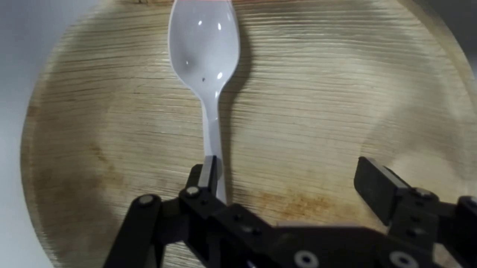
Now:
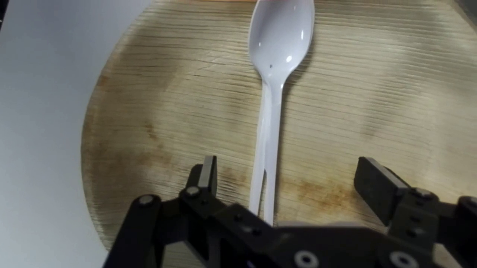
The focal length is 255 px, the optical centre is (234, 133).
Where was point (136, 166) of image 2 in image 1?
[88, 190]
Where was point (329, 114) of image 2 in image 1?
[279, 119]
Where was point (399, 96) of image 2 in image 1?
[350, 94]
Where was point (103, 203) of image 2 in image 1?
[53, 230]
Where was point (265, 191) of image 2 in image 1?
hidden
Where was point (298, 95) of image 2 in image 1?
[243, 103]
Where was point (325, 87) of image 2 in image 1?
[271, 92]
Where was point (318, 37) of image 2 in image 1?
[254, 40]
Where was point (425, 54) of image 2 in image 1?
[369, 46]
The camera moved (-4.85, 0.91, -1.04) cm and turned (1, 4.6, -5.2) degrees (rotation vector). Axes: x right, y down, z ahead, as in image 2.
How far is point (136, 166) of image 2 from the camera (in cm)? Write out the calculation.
Same point in image 1: (88, 190)
Lens distortion: small
With the camera's turn undone = (88, 190) rotated by (-1, -4.6, 5.2) degrees = (54, 183)
Shift in x = 54 - 136 = -82 px
Pixels from centre = 54 - 234 = -180 px
Depth = (focal length × move right - pixels from centre × move ahead) / shift = (255 × (-4.85) - (-180) × (-1.04)) / (-82) = (-1236.75 - 187.2) / (-82) = -1423.95 / (-82) = 17.4 cm
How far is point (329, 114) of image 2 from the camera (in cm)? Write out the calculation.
Same point in image 1: (279, 119)
Lens distortion: small
With the camera's turn undone = (279, 119) rotated by (-1, -4.6, 5.2) degrees = (259, 127)
Shift in x = 259 - 329 = -70 px
Pixels from centre = 259 - 234 = 25 px
Depth = (focal length × move right - pixels from centre × move ahead) / shift = (255 × (-4.85) - 25 × (-1.04)) / (-70) = (-1236.75 - (-26)) / (-70) = -1210.75 / (-70) = 17.3 cm
